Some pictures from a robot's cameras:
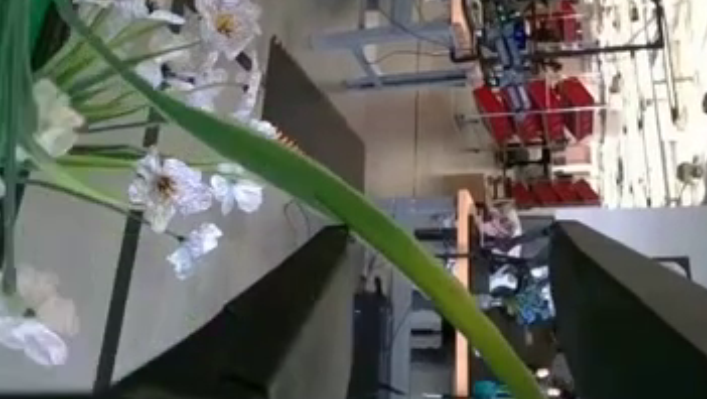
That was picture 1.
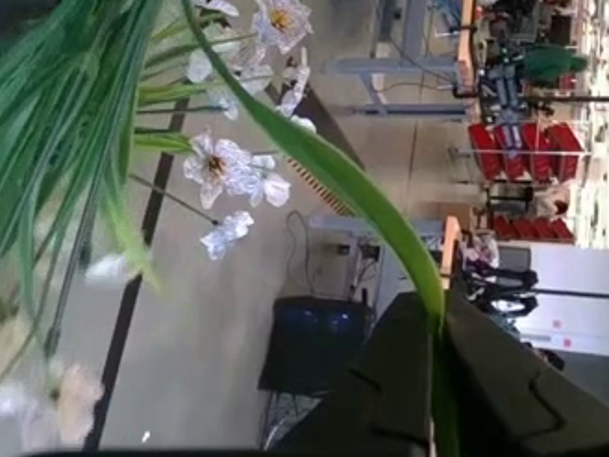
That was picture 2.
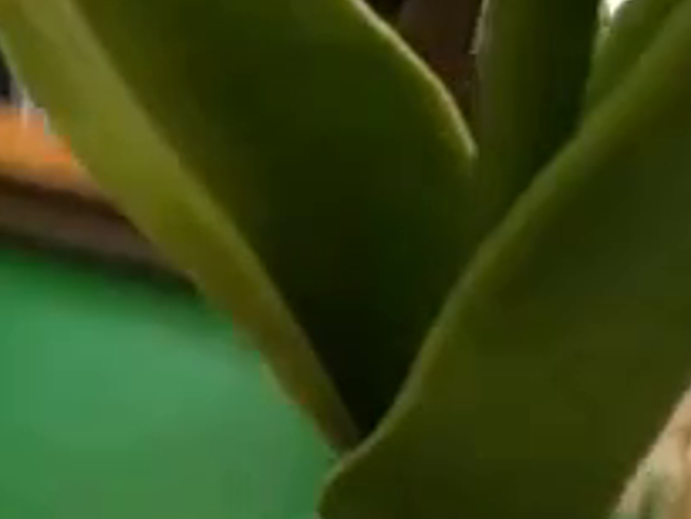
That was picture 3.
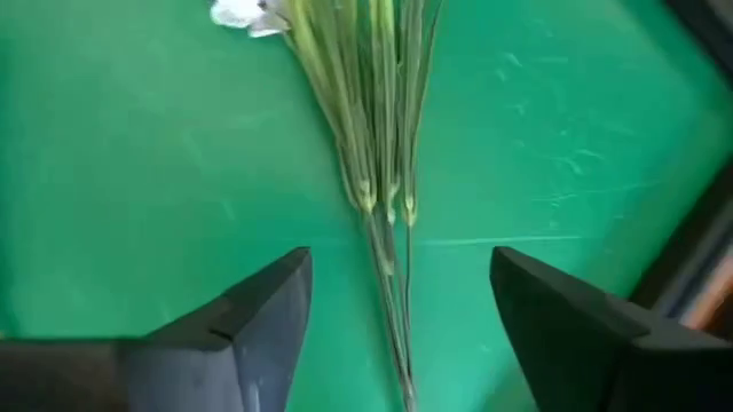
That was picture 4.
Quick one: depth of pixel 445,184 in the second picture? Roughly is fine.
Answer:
~4.5 meters
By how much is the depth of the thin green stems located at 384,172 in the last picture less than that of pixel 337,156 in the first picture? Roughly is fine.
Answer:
3.2 meters
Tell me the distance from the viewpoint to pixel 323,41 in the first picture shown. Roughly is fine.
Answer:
~3.4 meters
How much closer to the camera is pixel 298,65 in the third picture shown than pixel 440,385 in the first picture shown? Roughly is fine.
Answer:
3.0 meters
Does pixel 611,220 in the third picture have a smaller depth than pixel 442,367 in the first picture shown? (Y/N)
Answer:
Y
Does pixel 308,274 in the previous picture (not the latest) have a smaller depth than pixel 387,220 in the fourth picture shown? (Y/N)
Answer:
Y
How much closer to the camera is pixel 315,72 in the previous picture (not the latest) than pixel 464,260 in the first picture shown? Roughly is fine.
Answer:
2.6 meters
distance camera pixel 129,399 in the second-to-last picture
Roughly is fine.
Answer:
~0.6 meters
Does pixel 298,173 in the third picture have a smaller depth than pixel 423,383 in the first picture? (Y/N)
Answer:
Y
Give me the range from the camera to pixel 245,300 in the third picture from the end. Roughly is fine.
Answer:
~2.8 meters
